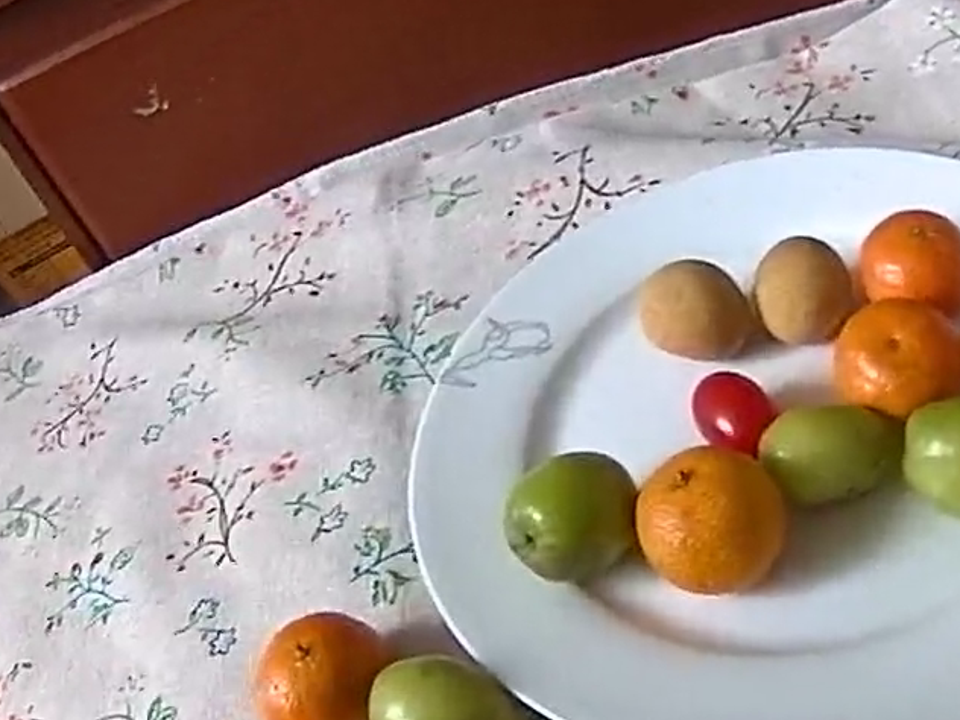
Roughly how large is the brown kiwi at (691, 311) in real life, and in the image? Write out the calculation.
True size ≈ 3.1 cm
Opposite edges: (653, 273), (735, 354)
Size in the image = √((735 - 653)² + (354 - 273)²) = 115 px
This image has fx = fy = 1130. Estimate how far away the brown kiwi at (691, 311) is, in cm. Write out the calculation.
Distance from the camera = focal length × true size / size in the image = 1130 × 3.1 / 115 = 30.5 cm
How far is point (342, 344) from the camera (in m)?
0.378
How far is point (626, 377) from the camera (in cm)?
30.9
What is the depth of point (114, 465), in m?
0.396
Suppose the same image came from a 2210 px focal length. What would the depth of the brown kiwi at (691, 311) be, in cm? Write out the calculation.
Distance from the camera = focal length × true size / size in the image = 2210 × 3.1 / 115 = 59.6 cm
